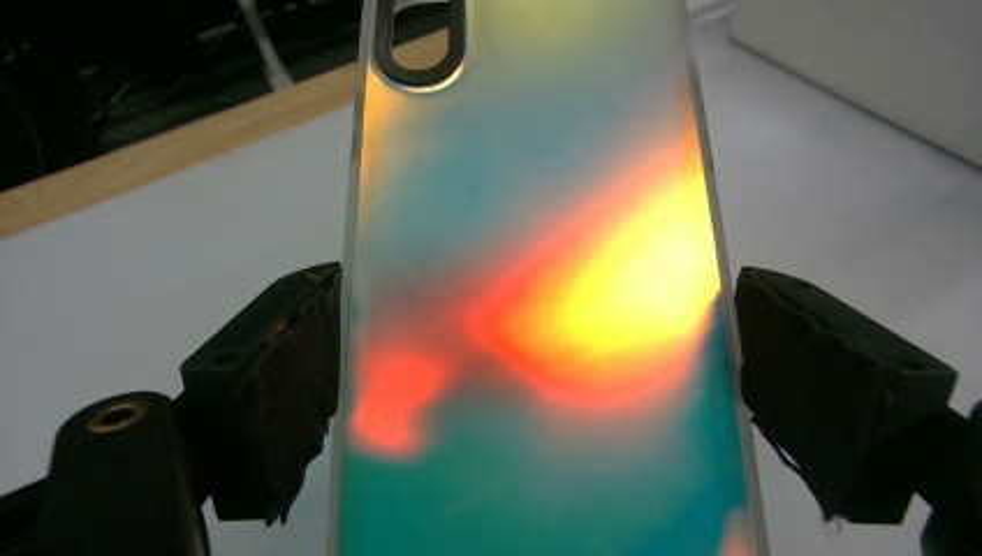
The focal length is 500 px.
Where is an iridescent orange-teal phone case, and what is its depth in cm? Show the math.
Position in the image: (540, 439)
Edge pixels: (346, 277), (721, 277)
Apparent size = 721 − 346 = 375 px
Real size ≈ 6.7 cm
Distance = focal length × real size ÷ apparent size = 500 × 6.7 ÷ 375 = 8.9 cm
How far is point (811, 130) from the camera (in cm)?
33.4
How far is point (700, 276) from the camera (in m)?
0.089
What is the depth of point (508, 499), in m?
0.082
